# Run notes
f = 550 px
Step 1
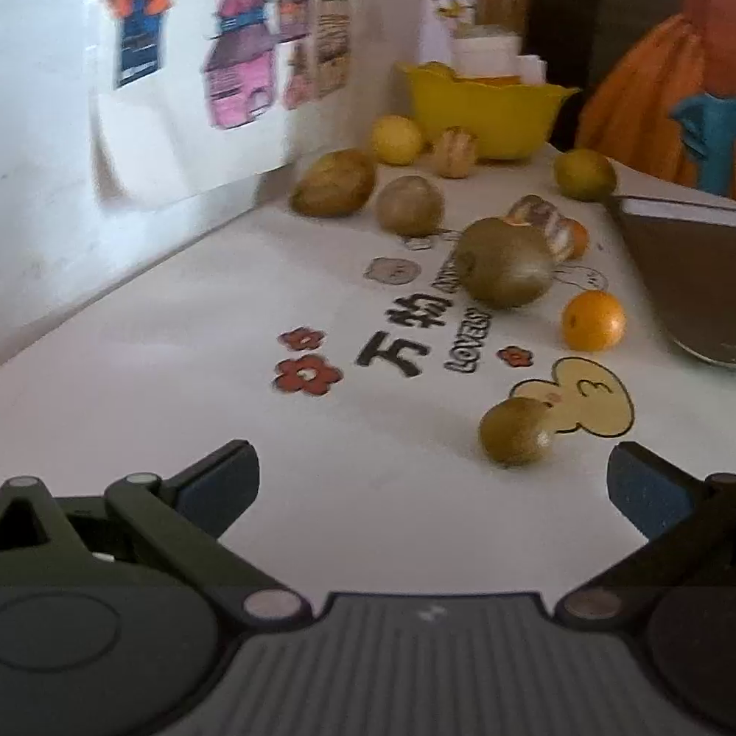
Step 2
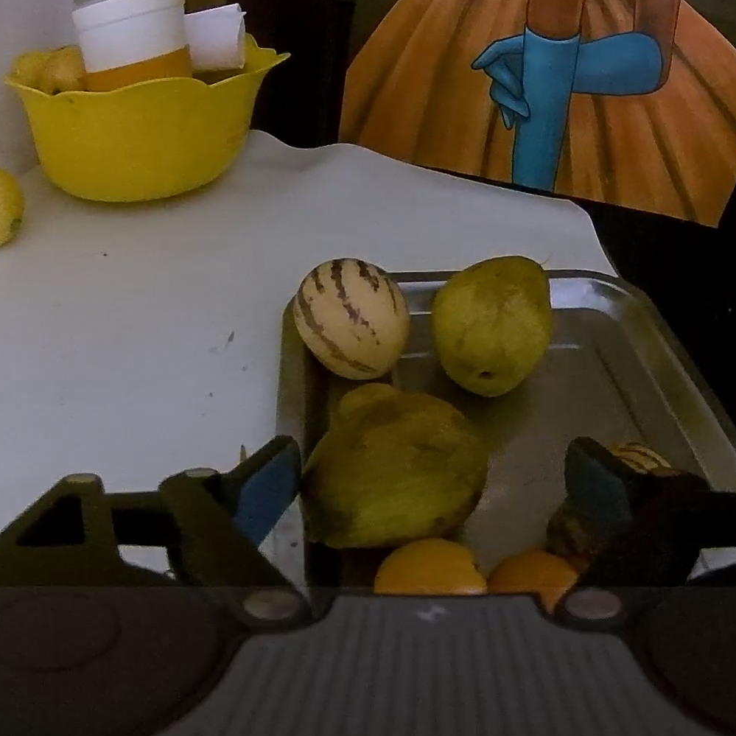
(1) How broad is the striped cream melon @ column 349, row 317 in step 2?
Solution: 2.1 inches
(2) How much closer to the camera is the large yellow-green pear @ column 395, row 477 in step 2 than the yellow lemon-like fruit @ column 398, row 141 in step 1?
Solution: 16.2 inches
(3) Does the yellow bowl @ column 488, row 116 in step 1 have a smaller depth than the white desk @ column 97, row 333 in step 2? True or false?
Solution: false
